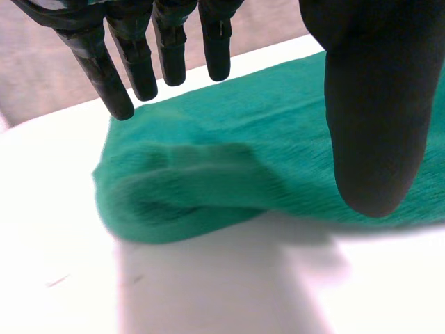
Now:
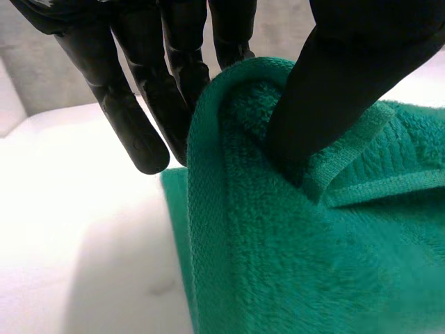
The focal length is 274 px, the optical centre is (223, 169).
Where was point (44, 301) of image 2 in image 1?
out of view
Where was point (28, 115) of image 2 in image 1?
[11, 125]
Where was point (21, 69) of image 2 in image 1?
out of view
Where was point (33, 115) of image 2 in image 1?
[16, 125]
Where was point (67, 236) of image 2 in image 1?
out of view
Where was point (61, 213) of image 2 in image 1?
out of view
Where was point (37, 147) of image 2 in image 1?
[5, 155]
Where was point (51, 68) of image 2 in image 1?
[25, 77]
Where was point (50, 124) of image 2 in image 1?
[26, 132]
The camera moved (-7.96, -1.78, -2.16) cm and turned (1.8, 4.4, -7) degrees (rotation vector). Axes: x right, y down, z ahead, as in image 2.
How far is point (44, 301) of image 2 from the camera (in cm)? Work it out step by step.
Same point in image 1: out of view, so can't triangulate
Estimated depth ≈ 17.0 cm
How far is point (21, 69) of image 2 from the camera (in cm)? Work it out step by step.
Same point in image 1: out of view, so can't triangulate
Estimated depth ≈ 57.2 cm
